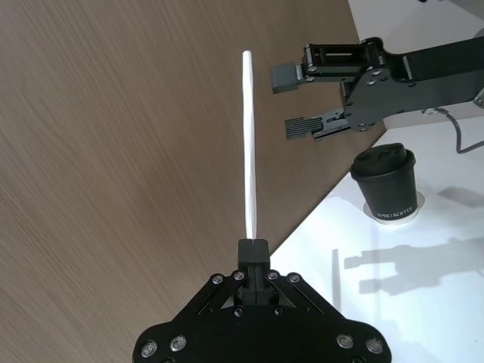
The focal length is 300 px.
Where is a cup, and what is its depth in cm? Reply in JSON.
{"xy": [387, 185], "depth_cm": 41.1}
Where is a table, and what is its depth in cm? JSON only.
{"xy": [423, 273], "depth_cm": 35.1}
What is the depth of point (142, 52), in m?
0.376
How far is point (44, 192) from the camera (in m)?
0.311
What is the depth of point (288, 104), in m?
0.548
